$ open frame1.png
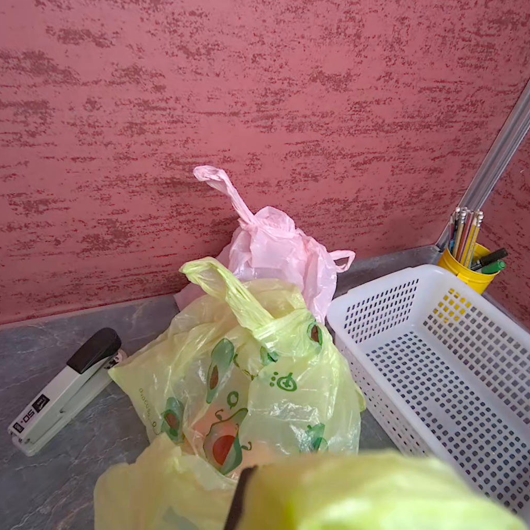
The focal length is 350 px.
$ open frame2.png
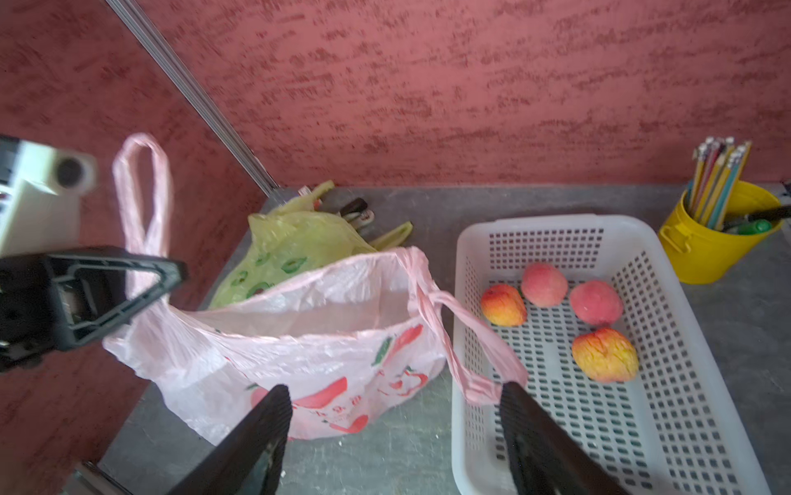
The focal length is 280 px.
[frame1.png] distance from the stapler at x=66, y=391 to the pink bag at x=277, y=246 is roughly 0.297 m
